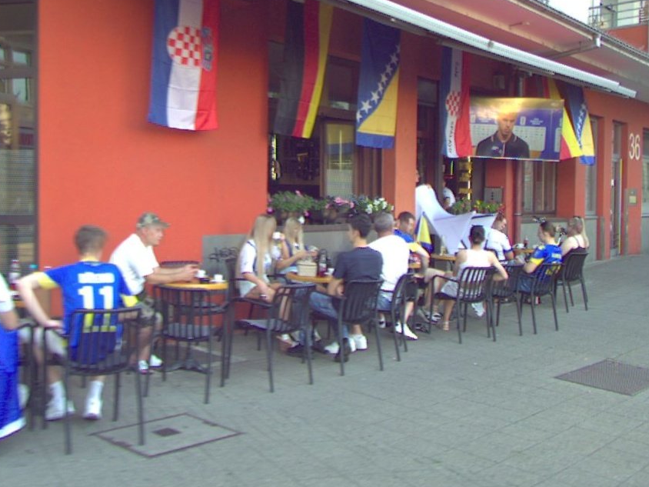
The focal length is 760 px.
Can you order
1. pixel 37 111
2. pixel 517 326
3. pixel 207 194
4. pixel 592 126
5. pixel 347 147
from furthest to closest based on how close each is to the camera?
pixel 592 126 → pixel 347 147 → pixel 517 326 → pixel 207 194 → pixel 37 111

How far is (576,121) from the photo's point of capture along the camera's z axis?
15938mm

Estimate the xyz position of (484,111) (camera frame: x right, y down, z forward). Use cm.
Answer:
(248, -202, 1267)

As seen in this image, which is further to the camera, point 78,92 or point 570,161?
point 570,161

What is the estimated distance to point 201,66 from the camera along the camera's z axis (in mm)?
7152

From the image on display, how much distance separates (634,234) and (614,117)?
2856mm

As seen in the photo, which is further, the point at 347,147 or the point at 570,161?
the point at 570,161

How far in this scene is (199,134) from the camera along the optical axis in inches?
300

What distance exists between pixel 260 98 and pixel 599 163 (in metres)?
11.1

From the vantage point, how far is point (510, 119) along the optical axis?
1276cm

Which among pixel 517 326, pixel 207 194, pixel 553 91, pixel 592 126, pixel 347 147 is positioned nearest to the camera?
pixel 207 194

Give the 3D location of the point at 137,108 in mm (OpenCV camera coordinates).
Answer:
(-1802, -1252, 7134)

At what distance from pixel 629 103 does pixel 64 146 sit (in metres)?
14.9

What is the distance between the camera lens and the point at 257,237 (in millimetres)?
7578

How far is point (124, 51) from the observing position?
7.03m

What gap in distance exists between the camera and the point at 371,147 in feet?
35.6

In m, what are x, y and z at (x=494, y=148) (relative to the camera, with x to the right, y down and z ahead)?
(2.65, -1.45, 12.75)

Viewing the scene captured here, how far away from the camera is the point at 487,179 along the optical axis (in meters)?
13.6

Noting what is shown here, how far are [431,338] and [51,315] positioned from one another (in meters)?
4.91

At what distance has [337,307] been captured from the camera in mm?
6854

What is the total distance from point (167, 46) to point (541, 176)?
10.1m

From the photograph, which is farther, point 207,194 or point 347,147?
point 347,147

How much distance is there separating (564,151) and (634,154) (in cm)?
582
